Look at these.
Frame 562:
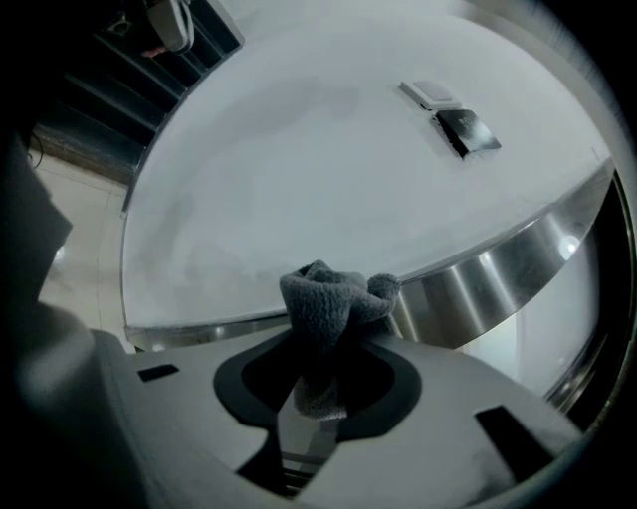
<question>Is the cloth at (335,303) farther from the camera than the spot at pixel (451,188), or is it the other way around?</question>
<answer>Given the cloth at (335,303) and the spot at pixel (451,188), the farther one from the lens is the spot at pixel (451,188).</answer>
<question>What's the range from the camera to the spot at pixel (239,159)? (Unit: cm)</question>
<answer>The distance between the camera and the spot at pixel (239,159) comes out to 22.1 cm.</answer>
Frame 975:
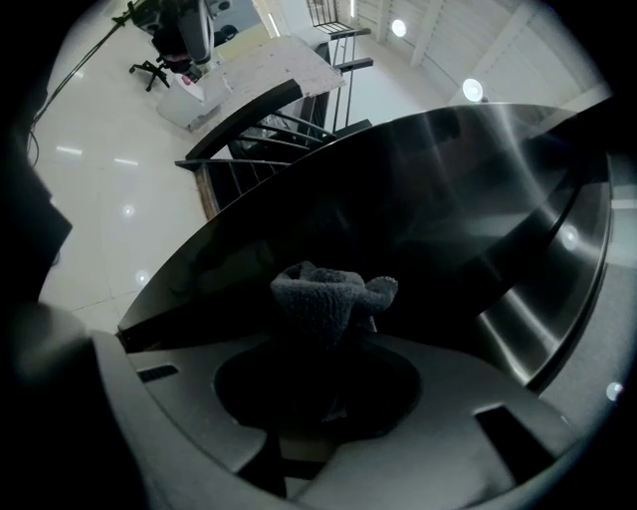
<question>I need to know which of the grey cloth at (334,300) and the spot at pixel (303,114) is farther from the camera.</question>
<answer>Ranking the grey cloth at (334,300) and the spot at pixel (303,114) by depth, the farther comes out as the spot at pixel (303,114).</answer>
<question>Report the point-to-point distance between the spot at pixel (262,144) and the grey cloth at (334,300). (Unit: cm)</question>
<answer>The straight-line distance between the spot at pixel (262,144) and the grey cloth at (334,300) is 276.4 cm.</answer>
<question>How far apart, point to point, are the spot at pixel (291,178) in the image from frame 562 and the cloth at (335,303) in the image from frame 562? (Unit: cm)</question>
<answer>Between the spot at pixel (291,178) in the image from frame 562 and the cloth at (335,303) in the image from frame 562, the distance is 16.7 cm.</answer>
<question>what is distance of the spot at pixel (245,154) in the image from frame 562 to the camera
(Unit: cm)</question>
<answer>The spot at pixel (245,154) in the image from frame 562 is at a depth of 21.8 cm.</answer>
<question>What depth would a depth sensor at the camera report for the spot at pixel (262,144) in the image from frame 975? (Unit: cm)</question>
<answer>Seen from the camera, the spot at pixel (262,144) in the image from frame 975 lies at a depth of 204.5 cm.</answer>
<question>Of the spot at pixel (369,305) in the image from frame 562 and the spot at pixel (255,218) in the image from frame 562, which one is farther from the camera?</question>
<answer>Comparing the spot at pixel (369,305) in the image from frame 562 and the spot at pixel (255,218) in the image from frame 562, the more distant object is the spot at pixel (255,218) in the image from frame 562.</answer>
